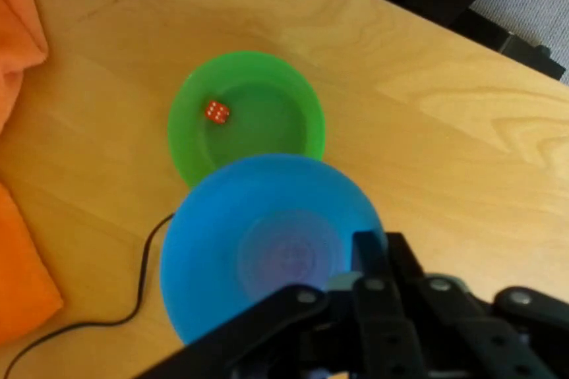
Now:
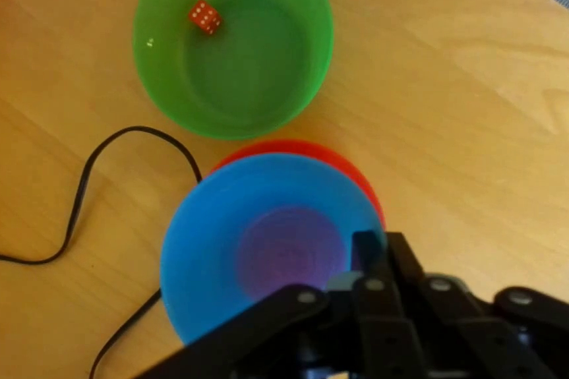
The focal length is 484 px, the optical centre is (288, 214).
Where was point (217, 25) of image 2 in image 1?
[227, 115]
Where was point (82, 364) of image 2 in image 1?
out of view
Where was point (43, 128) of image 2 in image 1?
[101, 218]
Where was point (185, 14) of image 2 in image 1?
[202, 113]
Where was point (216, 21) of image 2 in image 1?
[226, 113]
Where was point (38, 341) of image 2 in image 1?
out of view
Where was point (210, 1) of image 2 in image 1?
[219, 99]
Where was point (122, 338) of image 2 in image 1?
hidden
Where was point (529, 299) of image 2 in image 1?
on the gripper
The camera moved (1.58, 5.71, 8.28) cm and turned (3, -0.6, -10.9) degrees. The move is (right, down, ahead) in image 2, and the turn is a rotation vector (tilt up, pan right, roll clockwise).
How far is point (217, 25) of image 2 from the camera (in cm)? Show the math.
Match in image 1: (227, 115)
Lens distortion: small
Corrected for the turn = (227, 115) rotated by (-3, 0.6, 10.9) degrees = (250, 132)
Disparity in y = 132 - 25 = 107 px
Pixels from centre = 132 - 214 = -82 px
Depth = (focal length × move down - pixels from centre × move ahead) / disparity = (484 × 5.71 - (-82) × 8.28) / 107 = (2763.64 - (-678.96)) / 107 = 3442.6 / 107 = 32.2 cm
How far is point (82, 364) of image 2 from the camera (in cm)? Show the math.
Match in image 1: out of view, so can't triangulate
Depth by eye ≈ 36.2 cm
